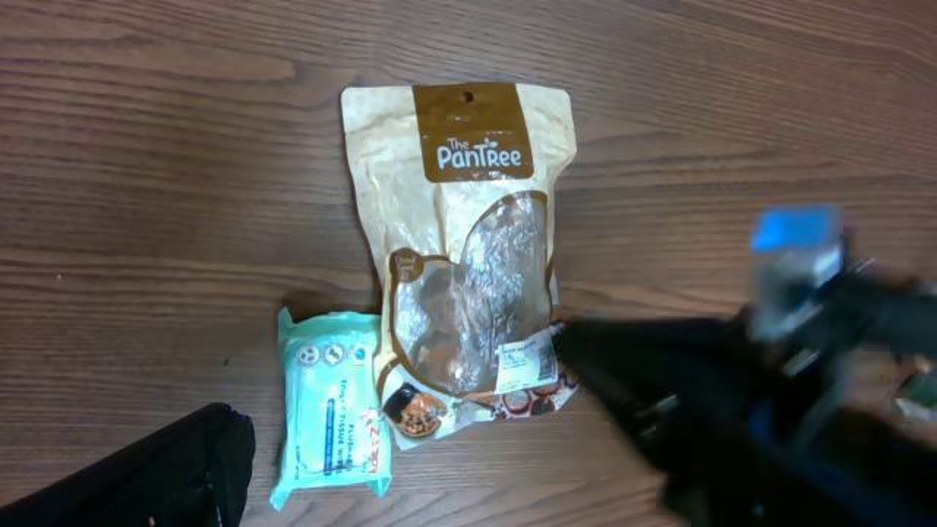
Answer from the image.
(1) To get my fingers lined up with the teal wipes pack at (333, 403), which way and how far do I move sideways, in mm?
Solution: 84 millimetres to the left
(2) If the end effector travels 90 millimetres straight along where it's pointed, does it stop short of the teal wipes pack at (333, 403)?
Solution: yes
